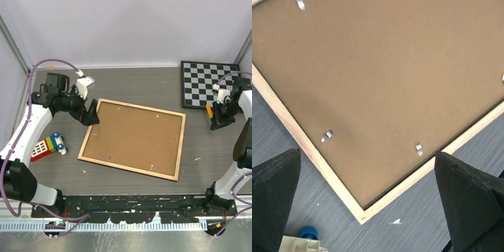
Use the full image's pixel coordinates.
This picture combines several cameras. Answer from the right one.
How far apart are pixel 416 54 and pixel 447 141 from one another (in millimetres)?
144

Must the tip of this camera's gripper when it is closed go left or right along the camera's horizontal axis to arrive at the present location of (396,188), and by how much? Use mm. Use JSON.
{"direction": "right", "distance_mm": 35}

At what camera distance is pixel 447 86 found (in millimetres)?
358

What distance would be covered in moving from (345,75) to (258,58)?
0.378 ft

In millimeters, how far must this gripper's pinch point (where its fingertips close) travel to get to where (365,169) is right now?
190

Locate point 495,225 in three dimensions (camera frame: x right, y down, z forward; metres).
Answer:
(0.040, 0.034, 0.078)

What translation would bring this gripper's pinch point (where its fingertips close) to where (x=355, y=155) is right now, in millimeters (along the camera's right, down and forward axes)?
(-25, 24, 180)

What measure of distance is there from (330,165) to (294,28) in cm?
19.1

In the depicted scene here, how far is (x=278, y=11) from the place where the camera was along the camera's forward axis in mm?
291

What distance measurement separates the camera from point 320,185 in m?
0.327

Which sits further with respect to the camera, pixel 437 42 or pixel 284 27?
pixel 437 42

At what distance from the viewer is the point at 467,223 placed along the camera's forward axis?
10.1 cm

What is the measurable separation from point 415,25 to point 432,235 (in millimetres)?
336

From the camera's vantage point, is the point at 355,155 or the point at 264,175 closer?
the point at 264,175

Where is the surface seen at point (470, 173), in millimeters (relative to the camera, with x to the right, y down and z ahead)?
(42, 21, 104)

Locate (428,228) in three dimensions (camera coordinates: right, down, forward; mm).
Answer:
(83, 169, 375)

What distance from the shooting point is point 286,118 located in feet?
0.962

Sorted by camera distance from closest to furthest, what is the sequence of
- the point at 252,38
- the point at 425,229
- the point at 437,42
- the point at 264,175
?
the point at 264,175 < the point at 252,38 < the point at 437,42 < the point at 425,229

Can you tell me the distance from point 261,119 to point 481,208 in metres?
0.294

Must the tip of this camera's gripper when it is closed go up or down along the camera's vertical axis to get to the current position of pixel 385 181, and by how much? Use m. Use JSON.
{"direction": "down", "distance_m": 0.066}

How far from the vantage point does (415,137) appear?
350 mm

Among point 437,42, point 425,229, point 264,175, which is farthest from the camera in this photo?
point 425,229

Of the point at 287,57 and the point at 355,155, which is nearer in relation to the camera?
the point at 287,57

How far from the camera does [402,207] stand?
0.361 metres

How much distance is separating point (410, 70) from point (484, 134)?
172mm

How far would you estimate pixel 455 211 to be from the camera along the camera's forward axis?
0.113 m

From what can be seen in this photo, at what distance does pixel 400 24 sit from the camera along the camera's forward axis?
33.2cm
